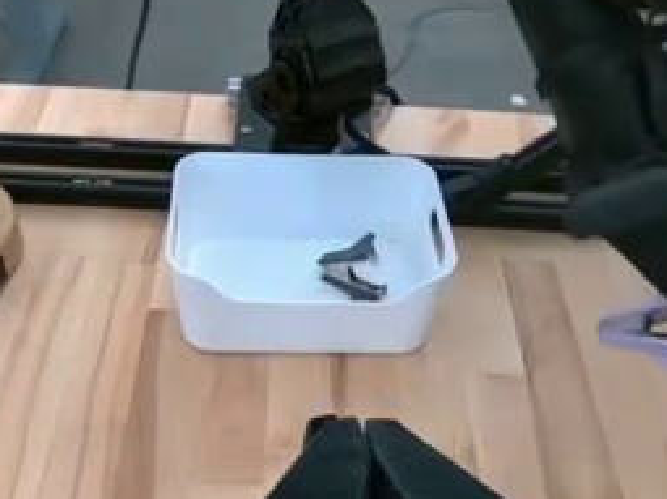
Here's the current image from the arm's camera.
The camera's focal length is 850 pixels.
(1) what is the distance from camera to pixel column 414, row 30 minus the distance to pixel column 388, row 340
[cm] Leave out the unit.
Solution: 226
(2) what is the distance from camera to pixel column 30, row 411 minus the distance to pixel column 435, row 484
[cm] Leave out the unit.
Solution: 46
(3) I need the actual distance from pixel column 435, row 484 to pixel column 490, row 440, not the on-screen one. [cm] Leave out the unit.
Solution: 50
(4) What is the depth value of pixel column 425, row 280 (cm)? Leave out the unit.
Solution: 62
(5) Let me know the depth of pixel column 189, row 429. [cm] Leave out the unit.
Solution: 55
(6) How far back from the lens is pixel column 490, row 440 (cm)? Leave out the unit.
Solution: 57
